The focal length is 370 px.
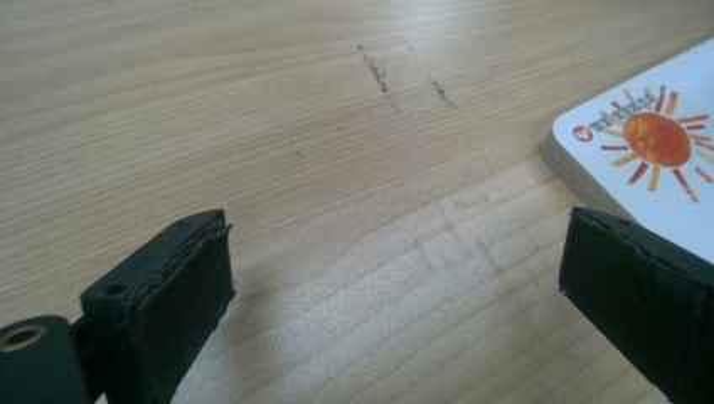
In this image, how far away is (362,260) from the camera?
0.114m

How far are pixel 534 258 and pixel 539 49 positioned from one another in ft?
0.331

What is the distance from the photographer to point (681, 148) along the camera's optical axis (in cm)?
12.2

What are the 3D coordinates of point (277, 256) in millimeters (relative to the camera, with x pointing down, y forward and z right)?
(17, 114, -25)

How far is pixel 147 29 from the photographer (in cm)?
16.2

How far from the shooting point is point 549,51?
0.530ft

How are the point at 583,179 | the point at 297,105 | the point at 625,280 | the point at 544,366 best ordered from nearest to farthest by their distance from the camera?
1. the point at 625,280
2. the point at 544,366
3. the point at 583,179
4. the point at 297,105

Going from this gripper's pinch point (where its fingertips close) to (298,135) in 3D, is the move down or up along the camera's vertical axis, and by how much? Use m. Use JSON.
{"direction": "up", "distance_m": 0.031}

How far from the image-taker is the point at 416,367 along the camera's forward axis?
100mm

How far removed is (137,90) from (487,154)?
140 millimetres

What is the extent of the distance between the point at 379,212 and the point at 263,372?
0.059m

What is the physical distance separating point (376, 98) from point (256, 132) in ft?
0.160

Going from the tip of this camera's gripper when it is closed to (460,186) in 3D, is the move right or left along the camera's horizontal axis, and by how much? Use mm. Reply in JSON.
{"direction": "right", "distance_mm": 26}

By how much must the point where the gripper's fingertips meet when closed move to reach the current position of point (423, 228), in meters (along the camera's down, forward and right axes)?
(0.002, 0.007, 0.012)

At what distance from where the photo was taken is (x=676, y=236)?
0.107m

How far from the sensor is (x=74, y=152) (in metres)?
0.131

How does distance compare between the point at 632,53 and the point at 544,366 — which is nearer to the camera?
the point at 544,366

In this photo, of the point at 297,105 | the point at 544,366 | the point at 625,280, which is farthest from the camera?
the point at 297,105

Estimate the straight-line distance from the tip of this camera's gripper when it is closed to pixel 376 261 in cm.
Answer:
1.3

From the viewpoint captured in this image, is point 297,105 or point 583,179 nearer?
point 583,179

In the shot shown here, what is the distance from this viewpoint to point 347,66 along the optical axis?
0.505 ft

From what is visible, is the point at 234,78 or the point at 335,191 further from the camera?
the point at 234,78

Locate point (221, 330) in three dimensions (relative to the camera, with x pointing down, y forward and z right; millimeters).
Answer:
(37, 103, -38)

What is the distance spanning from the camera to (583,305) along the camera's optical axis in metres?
0.084

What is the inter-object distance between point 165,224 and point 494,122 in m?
0.124

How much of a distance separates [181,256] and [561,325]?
0.341 ft

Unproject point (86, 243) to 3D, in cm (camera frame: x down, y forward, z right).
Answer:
(1.3, 11.5, -8.5)
